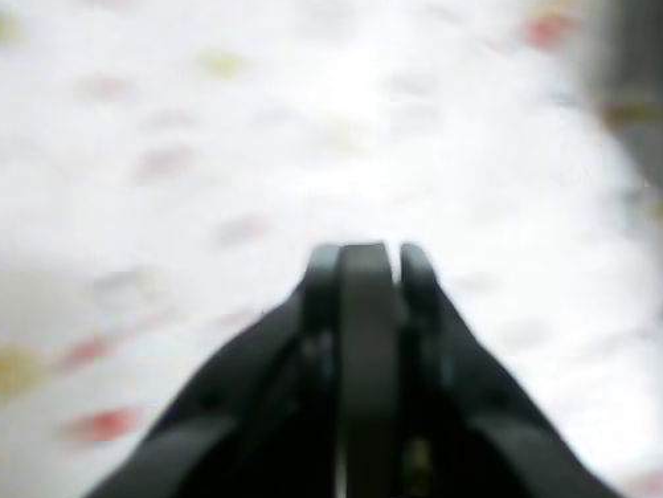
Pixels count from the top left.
> Tell me if point x=465, y=364 is nearer to the camera than 20 cm.
Yes.
> what is distance of point x=205, y=252 to the camera
Report lengths in centimeters. No need to be exact.
19
> depth from camera for point x=507, y=277
Report lengths in centimeters. No need to be exact.
20
> Is point x=7, y=244 more distant from the camera than 30 cm?
No.
